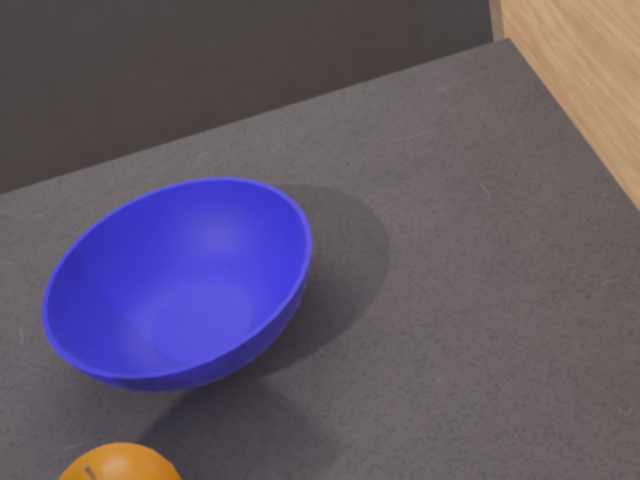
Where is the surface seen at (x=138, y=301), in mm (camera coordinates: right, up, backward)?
(-118, -40, -600)

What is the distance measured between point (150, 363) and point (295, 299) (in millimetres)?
110

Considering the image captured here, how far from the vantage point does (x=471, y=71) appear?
72.1 centimetres

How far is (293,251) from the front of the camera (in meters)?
0.571

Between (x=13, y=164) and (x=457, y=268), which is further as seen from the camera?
(x=13, y=164)

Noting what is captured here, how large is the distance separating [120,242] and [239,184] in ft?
0.288

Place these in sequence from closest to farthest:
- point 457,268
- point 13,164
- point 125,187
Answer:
point 457,268, point 125,187, point 13,164

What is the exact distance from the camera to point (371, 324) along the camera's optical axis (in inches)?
21.65

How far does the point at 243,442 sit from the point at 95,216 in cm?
26.0

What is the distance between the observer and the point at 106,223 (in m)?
0.599

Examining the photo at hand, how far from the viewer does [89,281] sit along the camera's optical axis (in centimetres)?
58.9

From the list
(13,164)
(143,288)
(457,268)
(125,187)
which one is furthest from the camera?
(13,164)

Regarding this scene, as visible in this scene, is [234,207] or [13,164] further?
[13,164]

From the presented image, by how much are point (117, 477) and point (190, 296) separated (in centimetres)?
18.3

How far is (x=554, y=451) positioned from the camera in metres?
0.459

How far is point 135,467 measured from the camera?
1.437 feet

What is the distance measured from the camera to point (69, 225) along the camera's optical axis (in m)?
0.694

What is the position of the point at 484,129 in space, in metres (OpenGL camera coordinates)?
(0.118, 0.079, -0.663)

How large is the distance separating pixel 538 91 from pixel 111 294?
340mm

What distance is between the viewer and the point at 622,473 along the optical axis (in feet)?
1.451

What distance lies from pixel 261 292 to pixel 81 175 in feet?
0.771

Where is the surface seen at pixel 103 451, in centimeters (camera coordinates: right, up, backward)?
(-10.5, -10.3, -44.9)

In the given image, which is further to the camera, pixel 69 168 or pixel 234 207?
pixel 69 168
